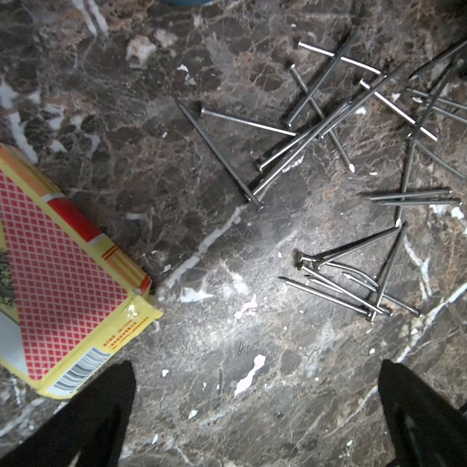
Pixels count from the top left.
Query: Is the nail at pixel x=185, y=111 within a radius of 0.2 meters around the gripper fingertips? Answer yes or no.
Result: yes
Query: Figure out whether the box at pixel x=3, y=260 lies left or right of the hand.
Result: left
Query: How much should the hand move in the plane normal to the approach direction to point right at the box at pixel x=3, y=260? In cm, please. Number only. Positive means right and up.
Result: (-11.5, 2.2)
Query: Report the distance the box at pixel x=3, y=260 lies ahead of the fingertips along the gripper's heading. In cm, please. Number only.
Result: 3.7
